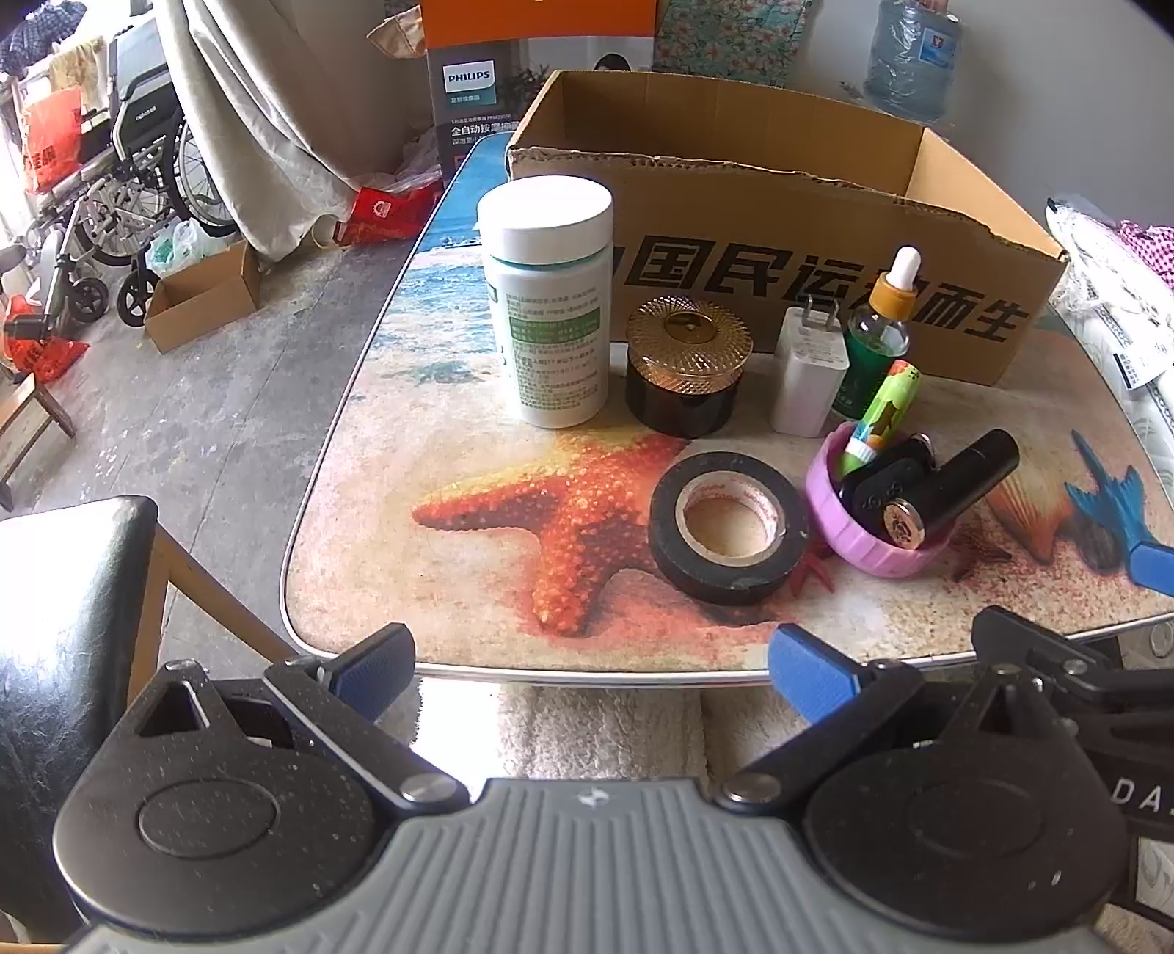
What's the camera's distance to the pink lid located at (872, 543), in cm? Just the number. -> 20.1
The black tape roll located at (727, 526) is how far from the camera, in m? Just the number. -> 0.230
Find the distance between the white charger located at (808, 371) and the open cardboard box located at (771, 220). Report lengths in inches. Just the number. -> 2.9
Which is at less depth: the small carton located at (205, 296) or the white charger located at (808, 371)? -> white charger
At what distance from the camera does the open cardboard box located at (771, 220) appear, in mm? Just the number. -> 223
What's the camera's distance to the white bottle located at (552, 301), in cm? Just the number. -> 20.2
